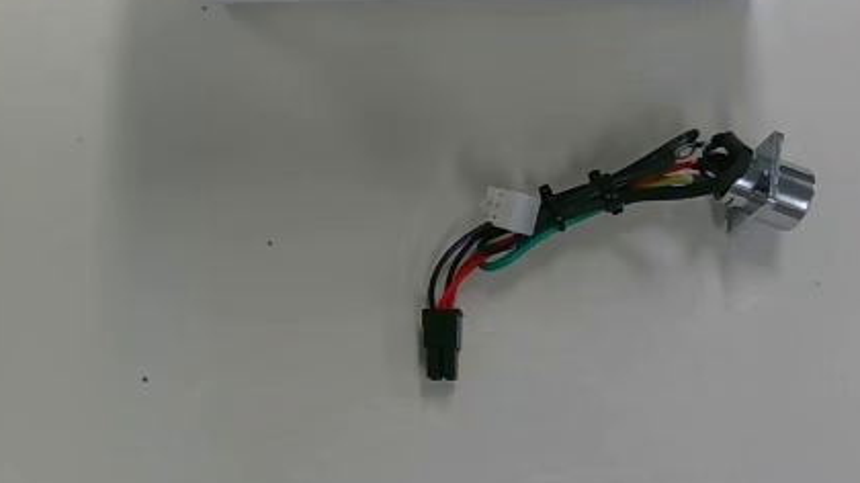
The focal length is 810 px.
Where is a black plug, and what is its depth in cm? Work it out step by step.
Pixel: (441, 334)
Edges: (442, 310), (442, 379)
Size in the image = 379 - 310 = 69 px
Physical size ≈ 2.5 cm
Distance = focal length · physical size / size in the image = 810 · 2.5 / 69 = 29.3 cm
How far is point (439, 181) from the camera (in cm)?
32.9
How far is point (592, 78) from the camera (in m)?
0.345
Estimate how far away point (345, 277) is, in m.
0.315
